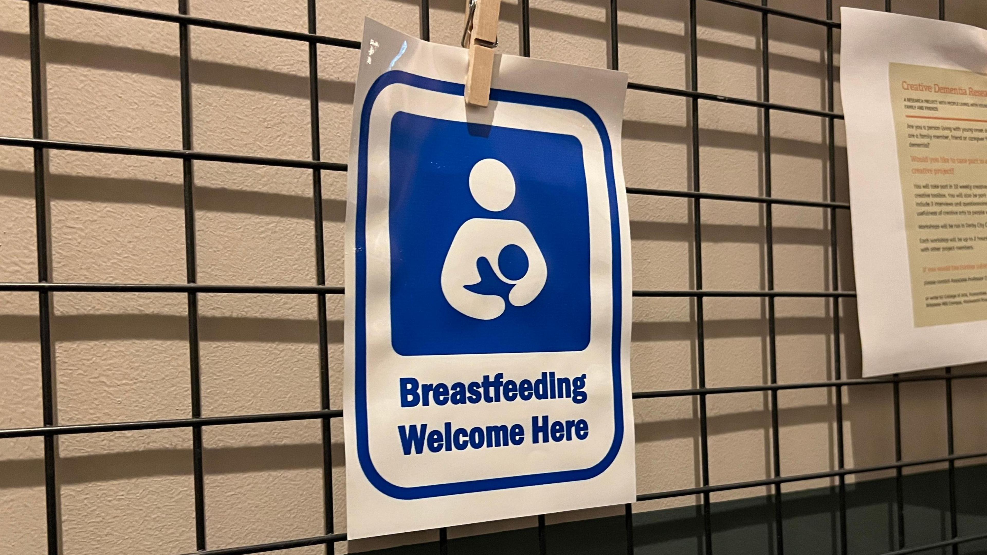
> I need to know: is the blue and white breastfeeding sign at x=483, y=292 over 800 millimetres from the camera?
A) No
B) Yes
A)
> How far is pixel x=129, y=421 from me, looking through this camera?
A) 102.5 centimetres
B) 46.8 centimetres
B)
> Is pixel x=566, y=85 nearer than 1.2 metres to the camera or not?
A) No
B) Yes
B)
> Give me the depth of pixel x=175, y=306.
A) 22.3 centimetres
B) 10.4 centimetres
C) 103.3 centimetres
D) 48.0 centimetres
D)
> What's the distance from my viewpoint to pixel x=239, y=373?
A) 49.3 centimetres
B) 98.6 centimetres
A)
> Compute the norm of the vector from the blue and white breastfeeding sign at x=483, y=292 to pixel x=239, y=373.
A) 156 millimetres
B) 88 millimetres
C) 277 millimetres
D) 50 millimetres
A)
